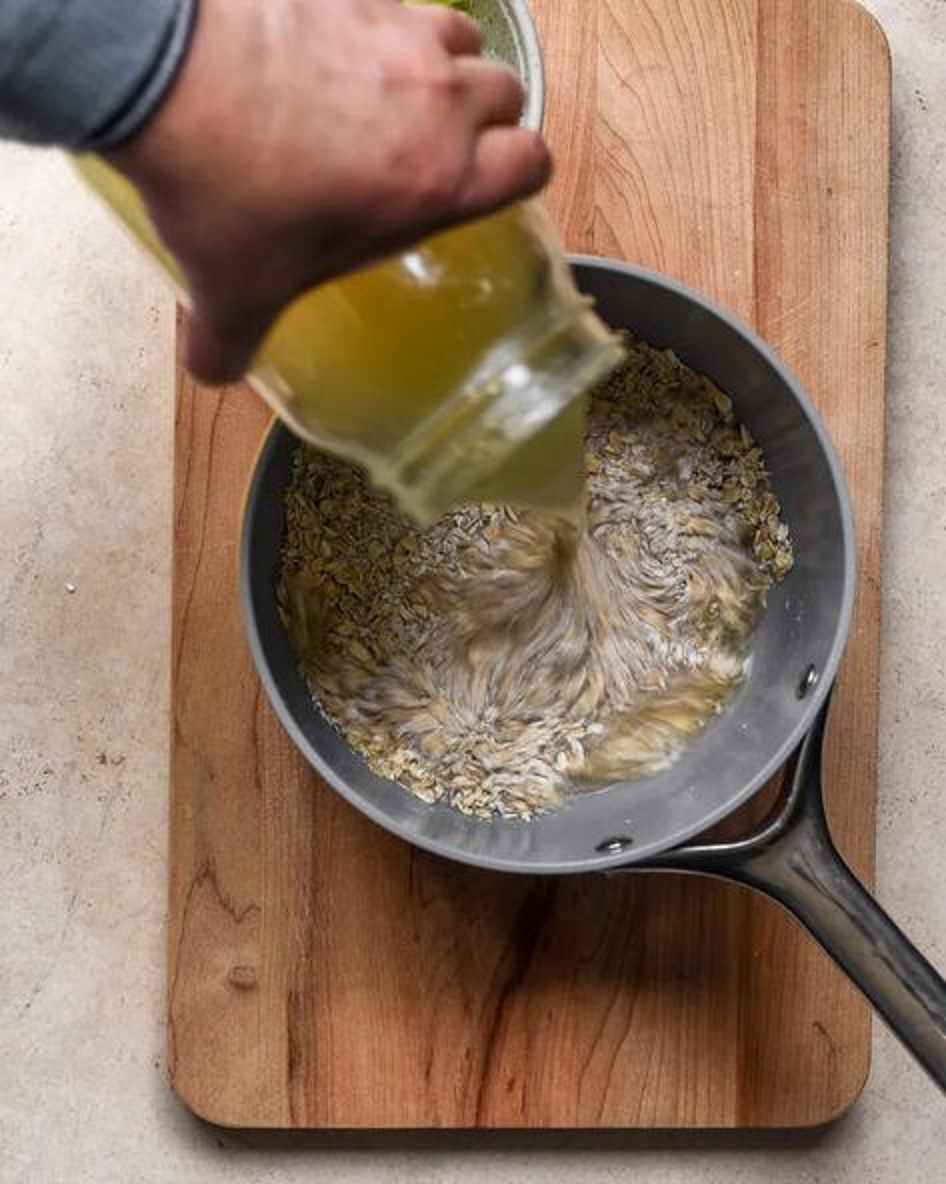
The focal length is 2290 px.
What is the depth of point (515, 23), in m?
0.746
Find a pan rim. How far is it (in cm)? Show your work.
Position in the image: (679, 831)
Edges: (319, 771), (847, 483)
Size in the image = sqrt((847 - 319)^2 + (771 - 483)^2) = 601 px
Actual size ≈ 19.1 cm
Distance = focal length * actual size / size in the image = 2290 * 19.1 / 601 = 72.8 cm
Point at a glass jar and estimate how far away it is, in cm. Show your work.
Position in the image: (435, 361)
Edges: (79, 165), (583, 413)
Size in the image = sqrt((583 - 79)^2 + (413 - 165)^2) = 562 px
Actual size ≈ 14.8 cm
Distance = focal length * actual size / size in the image = 2290 * 14.8 / 562 = 60.3 cm
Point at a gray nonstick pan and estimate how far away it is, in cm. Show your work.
Position in the image: (729, 739)
Edges: (285, 433), (945, 1087)
Size in the image = sqrt((945 - 285)^2 + (1087 - 433)^2) = 929 px
Actual size ≈ 30.8 cm
Distance = focal length * actual size / size in the image = 2290 * 30.8 / 929 = 75.9 cm
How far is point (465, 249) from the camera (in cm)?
60.0
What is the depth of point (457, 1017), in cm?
79.4
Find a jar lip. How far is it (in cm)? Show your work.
Position in the image: (501, 413)
Edges: (397, 499), (603, 323)
Size in the image = sqrt((603 - 397)^2 + (499 - 323)^2) = 271 px
Actual size ≈ 7.1 cm
Distance = focal length * actual size / size in the image = 2290 * 7.1 / 271 = 60.0 cm
